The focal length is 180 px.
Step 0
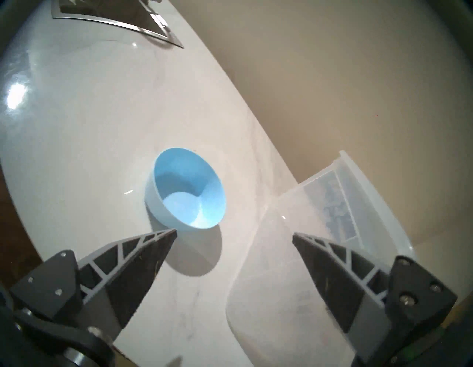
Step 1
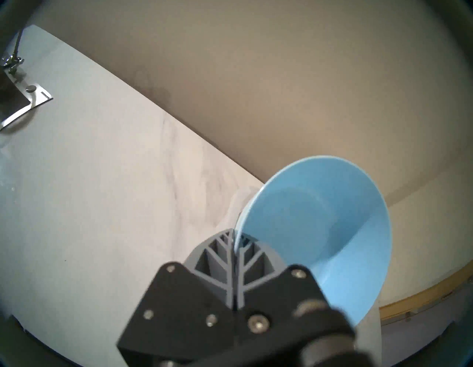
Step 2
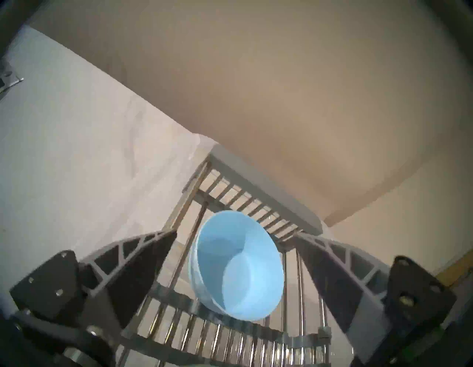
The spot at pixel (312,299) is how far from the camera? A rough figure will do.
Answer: around 513 millimeters
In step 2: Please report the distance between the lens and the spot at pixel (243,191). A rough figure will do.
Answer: around 258 millimeters
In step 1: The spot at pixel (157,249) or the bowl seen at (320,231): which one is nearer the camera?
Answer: the bowl seen at (320,231)
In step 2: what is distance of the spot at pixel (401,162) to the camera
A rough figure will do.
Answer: around 851 millimeters
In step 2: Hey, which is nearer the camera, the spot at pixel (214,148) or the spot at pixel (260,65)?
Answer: the spot at pixel (214,148)
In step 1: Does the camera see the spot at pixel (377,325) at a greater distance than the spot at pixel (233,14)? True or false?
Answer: true
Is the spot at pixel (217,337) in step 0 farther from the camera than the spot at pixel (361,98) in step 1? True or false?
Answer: false
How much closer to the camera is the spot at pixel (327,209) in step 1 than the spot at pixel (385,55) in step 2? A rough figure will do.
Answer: 379 millimeters
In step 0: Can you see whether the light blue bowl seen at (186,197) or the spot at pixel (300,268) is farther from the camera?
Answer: the light blue bowl seen at (186,197)
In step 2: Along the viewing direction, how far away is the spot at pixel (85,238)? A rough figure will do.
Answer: around 270 millimeters
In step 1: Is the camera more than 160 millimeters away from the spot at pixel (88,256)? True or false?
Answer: true
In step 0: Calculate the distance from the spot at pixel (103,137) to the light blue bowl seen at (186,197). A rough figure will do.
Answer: around 141 millimeters
